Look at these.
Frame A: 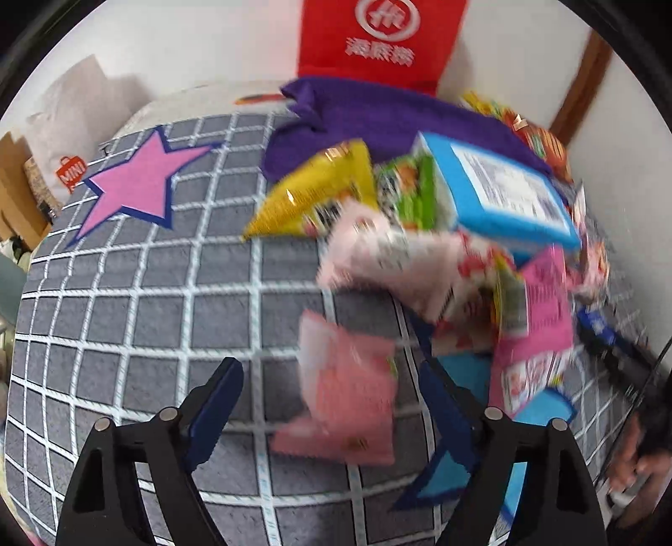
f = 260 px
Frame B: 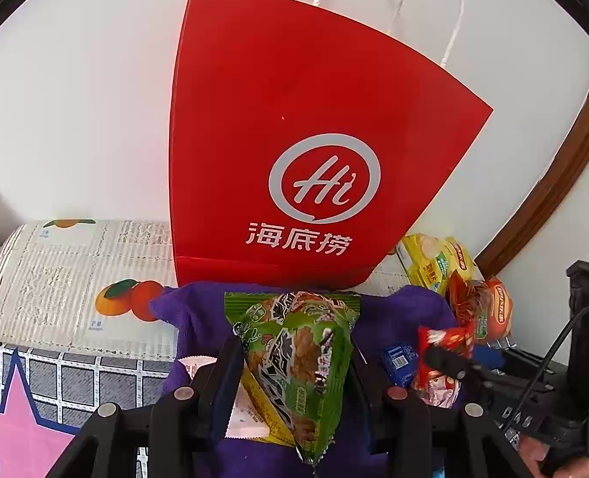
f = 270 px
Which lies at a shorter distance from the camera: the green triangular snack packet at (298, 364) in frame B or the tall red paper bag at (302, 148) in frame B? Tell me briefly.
Should be the green triangular snack packet.

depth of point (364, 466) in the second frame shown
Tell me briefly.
6.9 inches.

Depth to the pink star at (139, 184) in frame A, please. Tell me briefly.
About 7.1 inches from the camera.

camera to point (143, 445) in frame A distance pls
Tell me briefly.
2.0 inches.

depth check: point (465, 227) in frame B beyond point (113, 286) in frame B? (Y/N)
Y

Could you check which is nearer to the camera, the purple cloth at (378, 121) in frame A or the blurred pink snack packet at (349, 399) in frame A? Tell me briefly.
It looks like the blurred pink snack packet is nearer.

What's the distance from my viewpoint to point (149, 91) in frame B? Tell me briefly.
8.2 inches.

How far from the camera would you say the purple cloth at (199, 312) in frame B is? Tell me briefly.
Maybe 8.7 inches.

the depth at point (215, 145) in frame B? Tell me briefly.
Close to 6.2 inches.

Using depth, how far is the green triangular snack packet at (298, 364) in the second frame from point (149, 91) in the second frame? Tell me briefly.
About 10.8 inches, straight-line.

